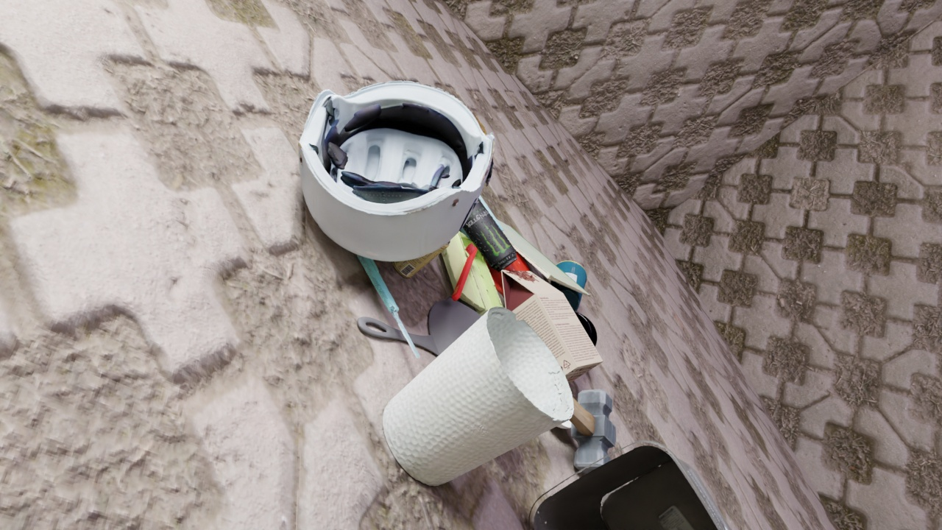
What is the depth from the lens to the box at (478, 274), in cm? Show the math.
Opposite edges: (453, 236), (485, 310)
True size across the view ≈ 13.2 cm
Size in pixels = √((485 − 453)² + (310 − 236)²) = 81 px
Focal length ≈ 680 px
Depth = focal length × true size / size in pixels = 680 × 13.2 / 81 = 110.8 cm
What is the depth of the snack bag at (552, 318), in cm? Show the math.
Opposite edges: (503, 270), (589, 370)
True size across the view ≈ 22.3 cm
Size in pixels = √((589 − 503)² + (370 − 270)²) = 132 px
Depth = focal length × true size / size in pixels = 680 × 22.3 / 132 = 114.9 cm
